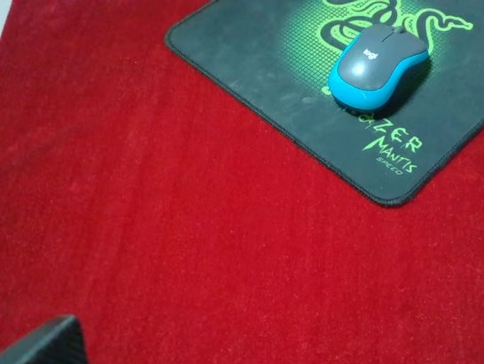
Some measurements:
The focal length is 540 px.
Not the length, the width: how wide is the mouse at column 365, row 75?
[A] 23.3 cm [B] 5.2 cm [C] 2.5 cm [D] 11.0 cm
B
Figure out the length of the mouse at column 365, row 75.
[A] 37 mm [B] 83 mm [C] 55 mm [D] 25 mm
B
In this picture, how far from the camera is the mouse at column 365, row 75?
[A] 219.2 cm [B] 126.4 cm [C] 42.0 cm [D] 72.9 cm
C
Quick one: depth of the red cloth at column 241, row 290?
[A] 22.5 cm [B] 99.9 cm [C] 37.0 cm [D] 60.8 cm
C
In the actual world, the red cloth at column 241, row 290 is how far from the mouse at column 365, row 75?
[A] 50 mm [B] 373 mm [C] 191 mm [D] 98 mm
C
